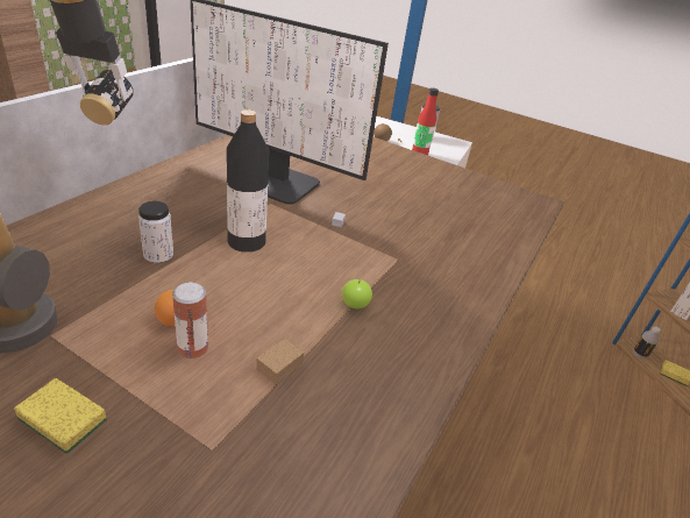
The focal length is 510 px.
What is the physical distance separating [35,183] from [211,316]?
60.9 cm

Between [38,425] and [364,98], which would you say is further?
[364,98]

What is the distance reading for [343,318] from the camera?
1.03m

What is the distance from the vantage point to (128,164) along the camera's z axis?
1.44m

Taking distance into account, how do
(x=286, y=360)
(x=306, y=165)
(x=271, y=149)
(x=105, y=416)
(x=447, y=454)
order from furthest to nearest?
(x=447, y=454) > (x=306, y=165) > (x=271, y=149) > (x=286, y=360) > (x=105, y=416)

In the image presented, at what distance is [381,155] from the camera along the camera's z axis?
168.9 centimetres

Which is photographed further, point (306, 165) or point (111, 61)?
point (306, 165)

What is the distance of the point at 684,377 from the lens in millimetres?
2203

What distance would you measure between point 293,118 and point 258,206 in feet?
1.08

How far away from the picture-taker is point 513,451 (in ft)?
6.10

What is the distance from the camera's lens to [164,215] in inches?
41.07

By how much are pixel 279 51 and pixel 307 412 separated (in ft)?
2.82

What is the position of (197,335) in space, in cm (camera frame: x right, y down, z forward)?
(-25.0, 13.0, 86.4)

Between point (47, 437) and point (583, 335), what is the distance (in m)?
2.29

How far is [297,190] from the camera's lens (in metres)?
1.41

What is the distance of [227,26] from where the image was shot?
1271 mm

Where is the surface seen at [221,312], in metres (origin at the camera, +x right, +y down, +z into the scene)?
(-0.240, 0.104, 0.997)
